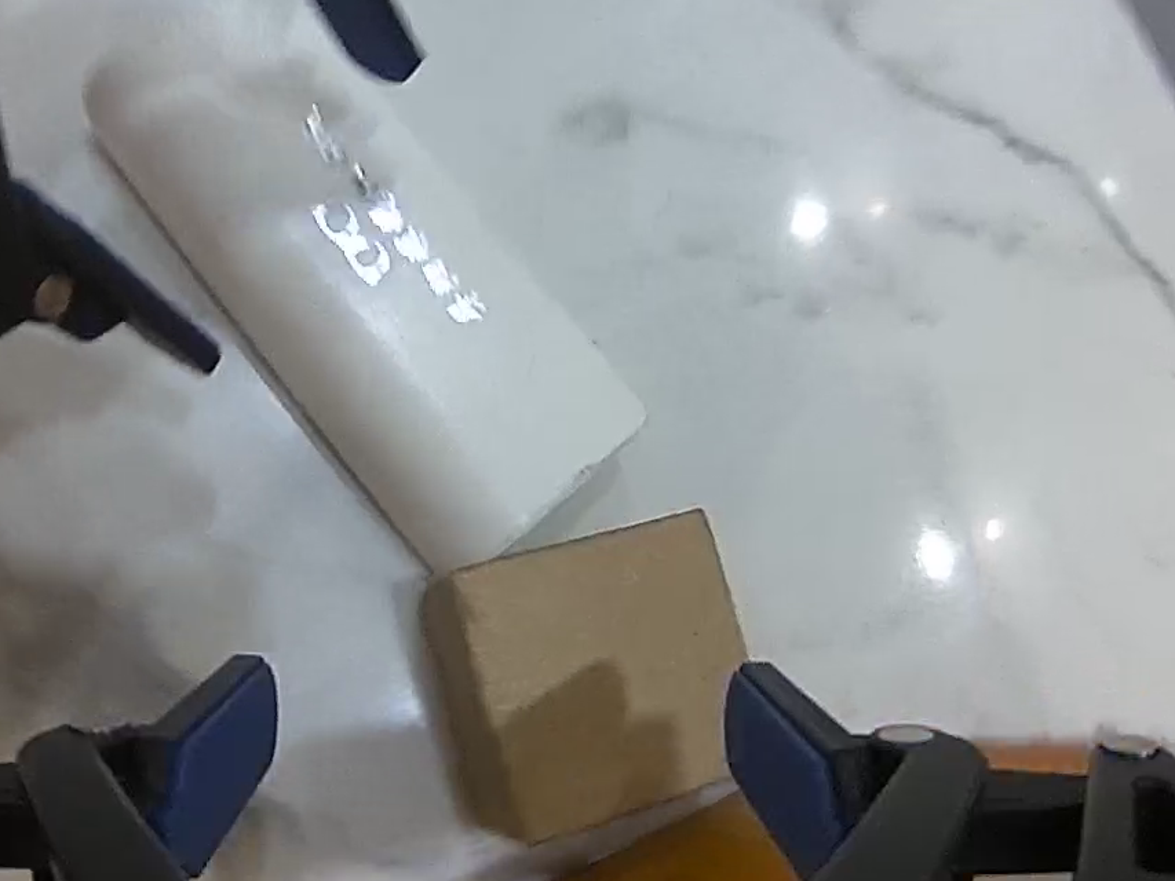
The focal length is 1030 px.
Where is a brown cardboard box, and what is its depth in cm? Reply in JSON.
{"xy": [587, 660], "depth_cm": 19.1}
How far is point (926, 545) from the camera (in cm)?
26.7
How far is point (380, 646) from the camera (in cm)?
23.1
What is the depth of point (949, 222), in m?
0.298
